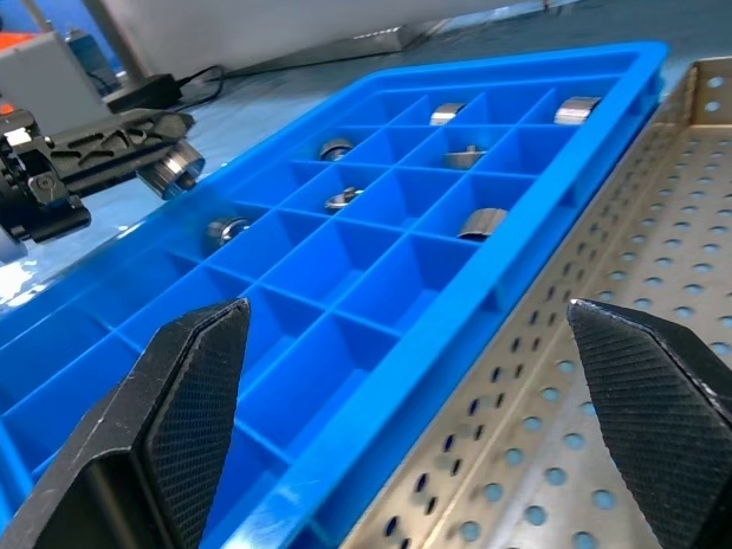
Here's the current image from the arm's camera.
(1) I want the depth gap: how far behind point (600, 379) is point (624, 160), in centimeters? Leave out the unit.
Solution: 12.3
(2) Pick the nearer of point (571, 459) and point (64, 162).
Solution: point (571, 459)
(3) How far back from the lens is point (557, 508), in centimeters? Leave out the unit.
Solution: 14.3
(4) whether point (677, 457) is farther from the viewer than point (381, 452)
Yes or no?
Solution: No
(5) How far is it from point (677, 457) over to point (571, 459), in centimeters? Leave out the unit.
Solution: 9.3
